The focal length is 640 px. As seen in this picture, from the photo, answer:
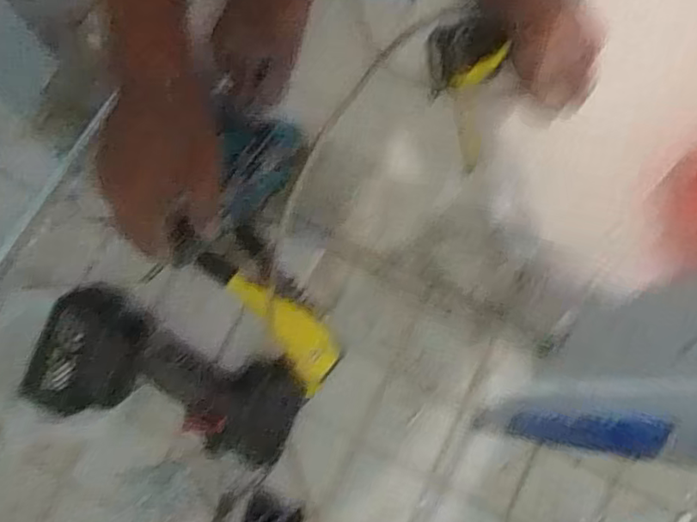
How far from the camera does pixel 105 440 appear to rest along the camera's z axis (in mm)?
635

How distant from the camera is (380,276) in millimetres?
673

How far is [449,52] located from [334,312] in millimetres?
334

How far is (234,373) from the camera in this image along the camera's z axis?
2.071 ft

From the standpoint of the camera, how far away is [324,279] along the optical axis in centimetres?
67.2

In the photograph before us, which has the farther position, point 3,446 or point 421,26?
point 421,26

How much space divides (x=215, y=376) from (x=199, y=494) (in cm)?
11.5

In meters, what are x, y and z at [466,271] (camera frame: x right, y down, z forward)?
(0.120, 0.011, 0.665)

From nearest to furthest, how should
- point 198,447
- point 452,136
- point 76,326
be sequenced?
point 76,326, point 198,447, point 452,136

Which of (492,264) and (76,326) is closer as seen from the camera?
(76,326)

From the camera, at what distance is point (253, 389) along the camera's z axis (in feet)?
2.040

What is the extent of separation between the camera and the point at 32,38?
0.618 meters

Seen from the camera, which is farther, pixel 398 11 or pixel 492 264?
pixel 398 11

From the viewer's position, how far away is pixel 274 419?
24.18 inches

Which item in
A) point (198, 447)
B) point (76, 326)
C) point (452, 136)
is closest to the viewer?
point (76, 326)

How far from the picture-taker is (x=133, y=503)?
24.16 inches

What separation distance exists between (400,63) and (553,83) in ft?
0.568

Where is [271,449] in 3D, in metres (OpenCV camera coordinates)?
(-0.074, 0.180, 0.605)

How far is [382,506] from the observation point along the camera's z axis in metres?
0.642

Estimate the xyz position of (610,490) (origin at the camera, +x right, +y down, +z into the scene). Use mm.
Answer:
(263, 231, 661)

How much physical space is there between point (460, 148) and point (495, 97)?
0.278 feet

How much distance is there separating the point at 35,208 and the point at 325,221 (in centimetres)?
30.6

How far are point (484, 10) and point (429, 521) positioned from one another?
0.553 metres
